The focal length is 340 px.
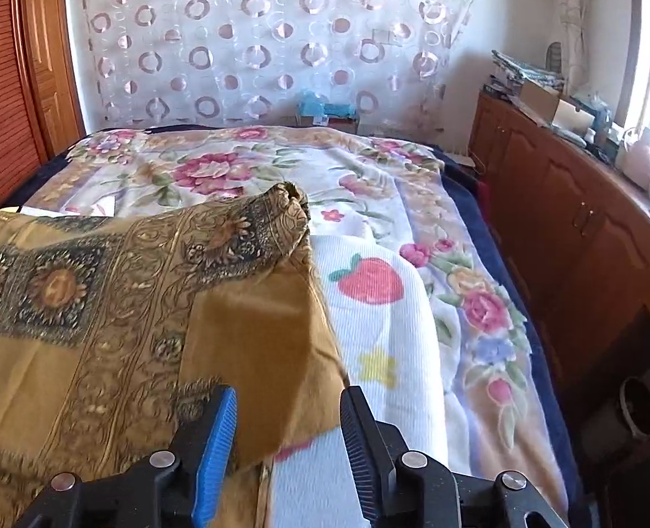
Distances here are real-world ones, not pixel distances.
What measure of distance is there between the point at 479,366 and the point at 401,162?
2.790 feet

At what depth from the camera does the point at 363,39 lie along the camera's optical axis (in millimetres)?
1605

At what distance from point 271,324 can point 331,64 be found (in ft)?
6.34

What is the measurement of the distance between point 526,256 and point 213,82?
6.085 feet

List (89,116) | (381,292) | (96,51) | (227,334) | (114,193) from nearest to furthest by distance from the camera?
(227,334) → (381,292) → (114,193) → (96,51) → (89,116)

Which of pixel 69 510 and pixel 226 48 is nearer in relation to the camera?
pixel 69 510

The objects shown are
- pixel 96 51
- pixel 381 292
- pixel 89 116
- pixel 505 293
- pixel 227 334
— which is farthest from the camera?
pixel 89 116

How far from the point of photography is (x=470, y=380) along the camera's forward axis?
0.58 metres

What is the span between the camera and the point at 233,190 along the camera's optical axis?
3.312 feet

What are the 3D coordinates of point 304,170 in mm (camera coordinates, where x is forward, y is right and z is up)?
(1121, -62, 311)

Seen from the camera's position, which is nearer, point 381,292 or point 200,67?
point 381,292

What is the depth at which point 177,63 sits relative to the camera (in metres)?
1.64

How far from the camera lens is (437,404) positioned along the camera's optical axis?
17.7 cm

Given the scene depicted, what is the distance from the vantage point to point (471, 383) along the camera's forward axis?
0.57 meters

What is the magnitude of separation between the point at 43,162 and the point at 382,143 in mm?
1365

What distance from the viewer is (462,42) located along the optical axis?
1.56 metres

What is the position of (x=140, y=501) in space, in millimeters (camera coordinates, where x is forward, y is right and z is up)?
(51, -37, -48)

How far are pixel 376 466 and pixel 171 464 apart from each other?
0.05m

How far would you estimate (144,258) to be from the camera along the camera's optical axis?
217mm

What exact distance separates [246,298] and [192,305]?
0.04 m

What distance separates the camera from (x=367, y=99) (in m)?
1.82

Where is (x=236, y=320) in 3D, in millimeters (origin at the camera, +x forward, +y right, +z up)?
(178, -47, -30)

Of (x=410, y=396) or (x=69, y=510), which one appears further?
(x=410, y=396)
